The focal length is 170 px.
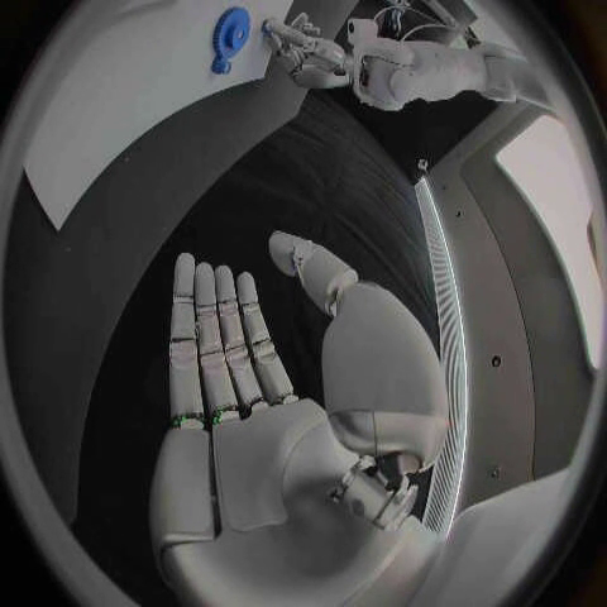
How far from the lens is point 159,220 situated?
21.6 cm

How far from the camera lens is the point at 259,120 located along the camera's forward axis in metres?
0.358

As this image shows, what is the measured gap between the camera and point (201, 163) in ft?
0.819

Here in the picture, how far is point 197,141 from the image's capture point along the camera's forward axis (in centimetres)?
20.1

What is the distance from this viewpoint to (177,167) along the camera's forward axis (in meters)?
0.192
